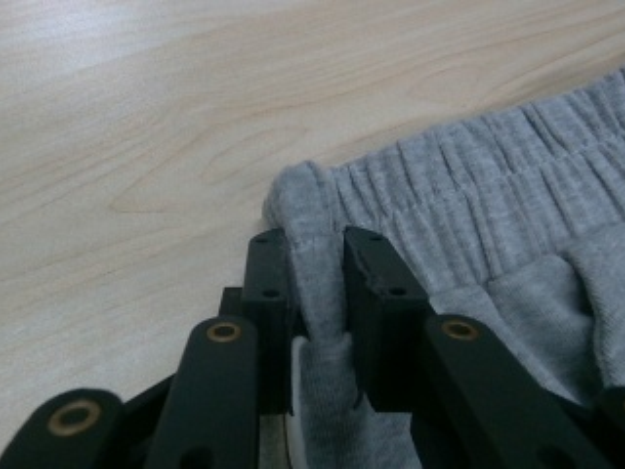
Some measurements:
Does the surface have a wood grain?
Yes, the surface has a light wood grain.
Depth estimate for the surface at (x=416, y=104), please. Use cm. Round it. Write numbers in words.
fifteen centimetres
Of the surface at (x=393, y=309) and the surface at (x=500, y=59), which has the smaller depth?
the surface at (x=393, y=309)
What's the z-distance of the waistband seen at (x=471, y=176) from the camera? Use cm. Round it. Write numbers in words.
twelve centimetres
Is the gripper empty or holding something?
The gripper is holding something between its fingers.
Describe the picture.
A black robotic gripper pinches the edge of a grey garment with a gathered waistband, lying on a light wood-grain surface.
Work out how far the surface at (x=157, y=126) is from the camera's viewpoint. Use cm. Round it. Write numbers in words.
thirteen centimetres
